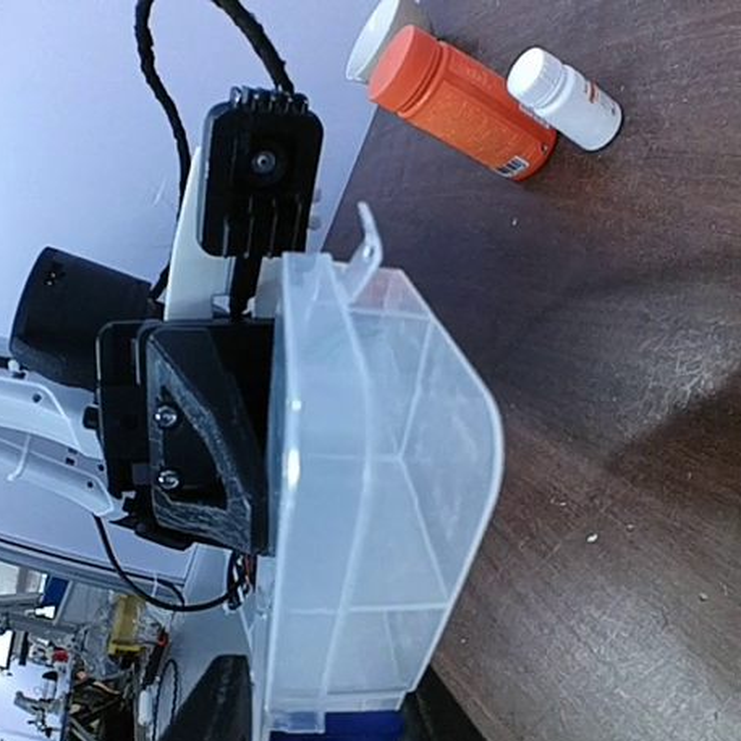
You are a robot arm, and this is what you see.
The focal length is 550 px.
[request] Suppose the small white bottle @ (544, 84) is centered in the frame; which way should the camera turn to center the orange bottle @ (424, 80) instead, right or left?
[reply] left
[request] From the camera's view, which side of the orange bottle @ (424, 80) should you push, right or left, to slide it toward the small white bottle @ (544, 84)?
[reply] left
